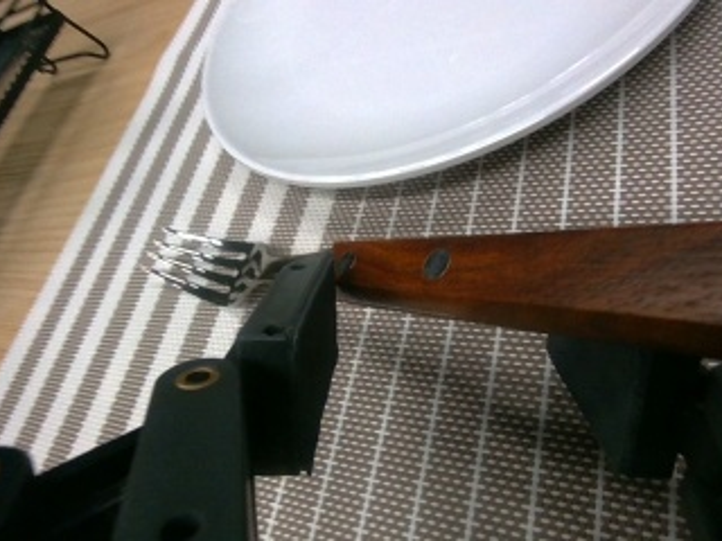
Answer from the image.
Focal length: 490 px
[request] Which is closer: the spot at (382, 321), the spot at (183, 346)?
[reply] the spot at (382, 321)
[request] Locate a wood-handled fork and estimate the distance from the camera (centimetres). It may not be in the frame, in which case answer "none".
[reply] (596, 280), 5.8 centimeters
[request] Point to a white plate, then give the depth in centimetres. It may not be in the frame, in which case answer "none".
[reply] (416, 77), 17.2 centimeters
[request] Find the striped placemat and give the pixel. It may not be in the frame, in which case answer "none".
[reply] (483, 440)
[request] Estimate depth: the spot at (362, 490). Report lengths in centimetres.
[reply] 11.9 centimeters
